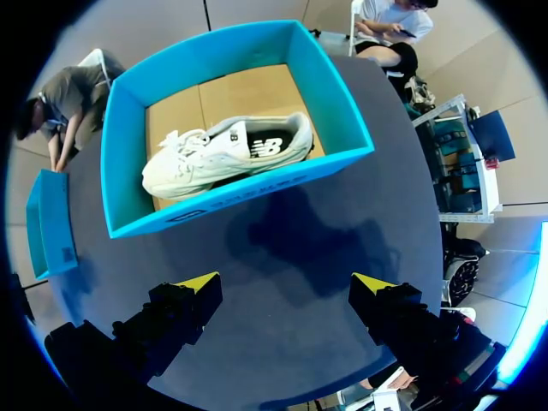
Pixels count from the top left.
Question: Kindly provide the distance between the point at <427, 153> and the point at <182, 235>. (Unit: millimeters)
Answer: 1510

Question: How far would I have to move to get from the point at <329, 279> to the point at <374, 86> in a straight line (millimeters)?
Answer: 508

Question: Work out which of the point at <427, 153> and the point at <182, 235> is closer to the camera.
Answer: point at <182, 235>

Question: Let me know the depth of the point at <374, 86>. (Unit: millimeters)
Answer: 369

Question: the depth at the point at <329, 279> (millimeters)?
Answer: 336

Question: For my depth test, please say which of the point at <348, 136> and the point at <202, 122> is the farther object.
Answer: point at <202, 122>

